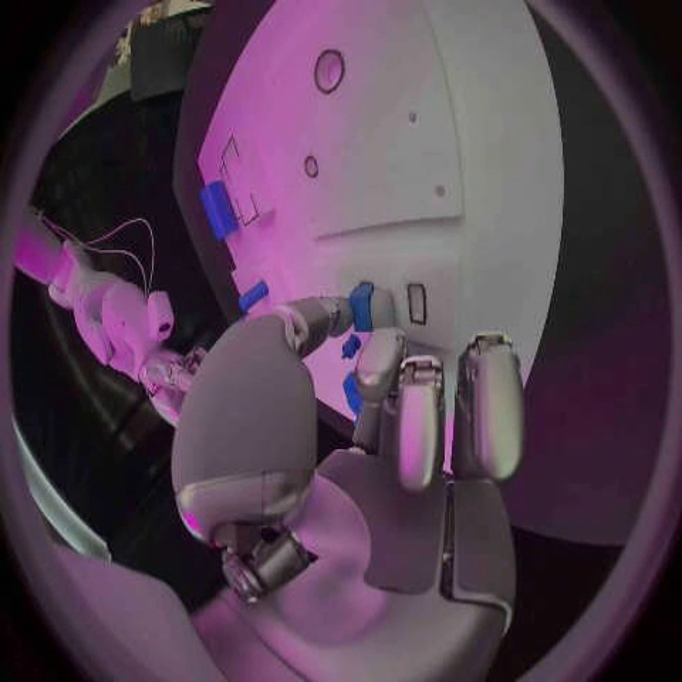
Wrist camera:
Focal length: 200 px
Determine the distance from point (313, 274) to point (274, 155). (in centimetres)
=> Best guess: 9 cm.
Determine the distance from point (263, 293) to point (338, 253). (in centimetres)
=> Best guess: 13 cm.
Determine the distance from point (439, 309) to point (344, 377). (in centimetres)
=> Best guess: 15 cm.
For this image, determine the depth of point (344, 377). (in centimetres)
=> Around 24 cm.
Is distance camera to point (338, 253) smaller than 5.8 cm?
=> nope
